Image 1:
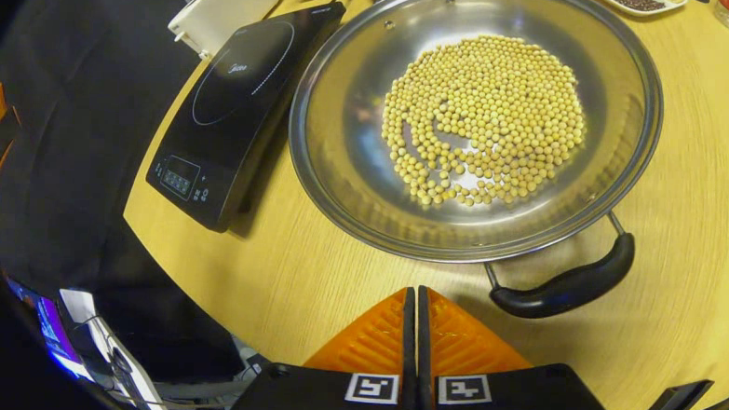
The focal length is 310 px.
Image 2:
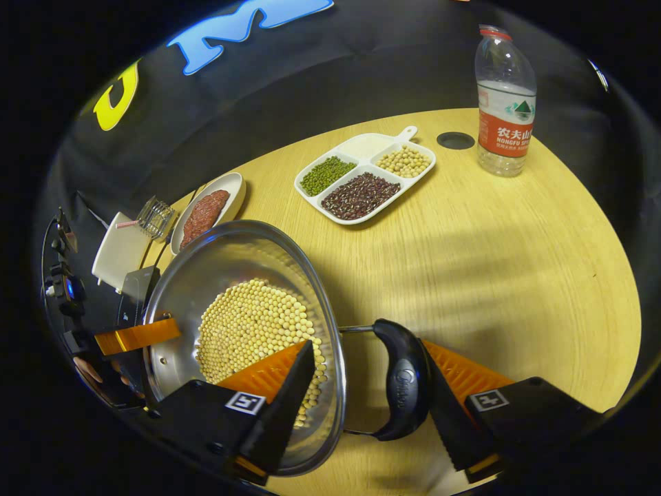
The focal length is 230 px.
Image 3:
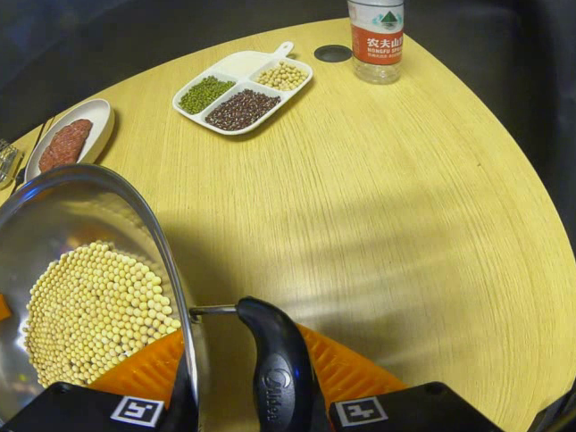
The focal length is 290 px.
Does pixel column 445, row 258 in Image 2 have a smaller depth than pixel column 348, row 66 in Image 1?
yes

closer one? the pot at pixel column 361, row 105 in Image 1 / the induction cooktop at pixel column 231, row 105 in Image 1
the pot

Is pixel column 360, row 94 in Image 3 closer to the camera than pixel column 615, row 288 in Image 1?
no

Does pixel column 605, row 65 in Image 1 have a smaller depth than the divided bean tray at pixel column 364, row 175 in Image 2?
yes

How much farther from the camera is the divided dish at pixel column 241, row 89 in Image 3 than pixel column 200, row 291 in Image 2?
3.5 inches

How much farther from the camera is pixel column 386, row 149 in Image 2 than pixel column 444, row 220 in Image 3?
1.7 inches

